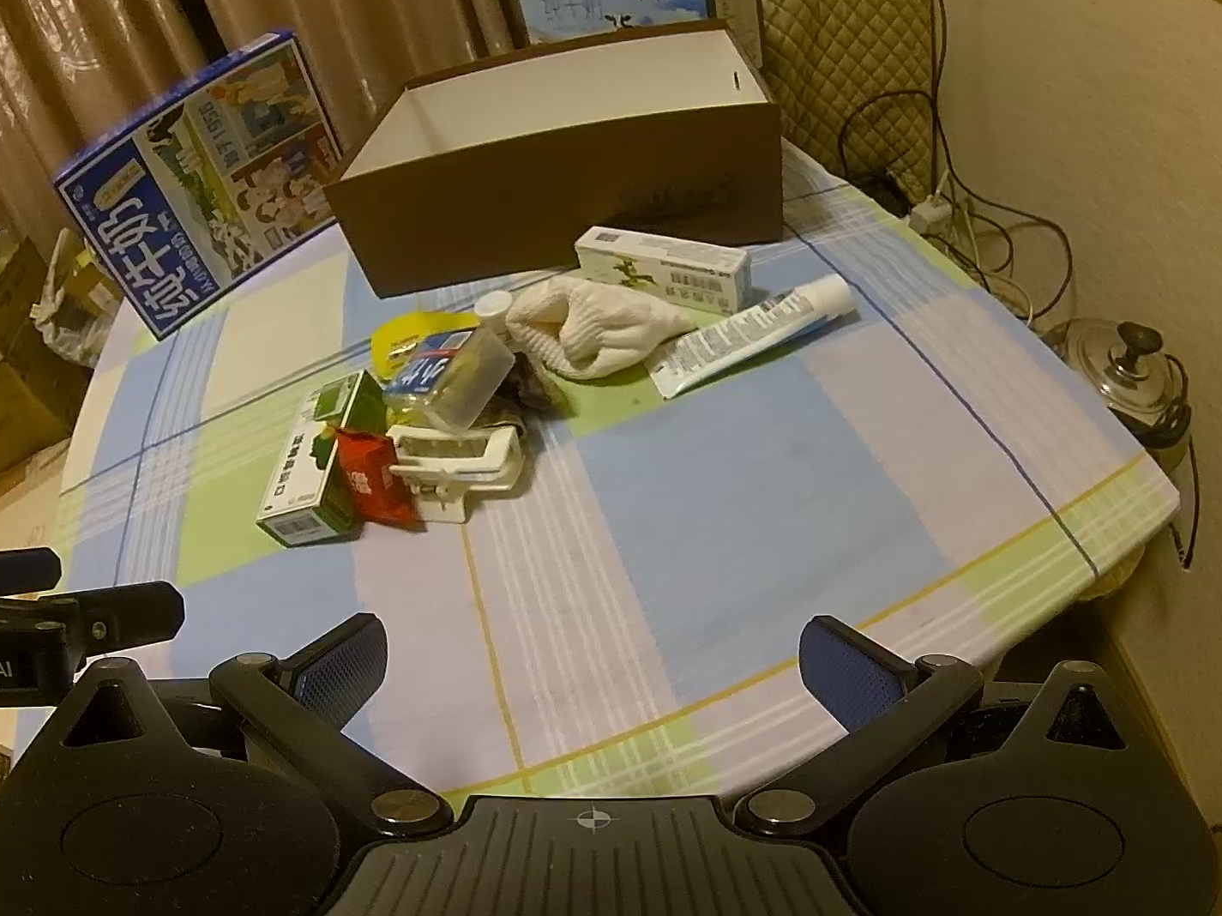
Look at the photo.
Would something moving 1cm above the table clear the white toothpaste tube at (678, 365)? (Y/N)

N

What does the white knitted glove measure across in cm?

Approximately 5.9cm.

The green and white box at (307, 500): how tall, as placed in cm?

Its top is 3.7cm up.

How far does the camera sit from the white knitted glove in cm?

Around 37.8cm.

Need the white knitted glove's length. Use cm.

It measures roughly 9.4cm.

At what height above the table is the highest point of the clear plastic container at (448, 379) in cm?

It reaches 6.9cm.

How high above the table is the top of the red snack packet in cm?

It reaches 5.2cm.

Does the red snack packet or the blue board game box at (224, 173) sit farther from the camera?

It's the blue board game box.

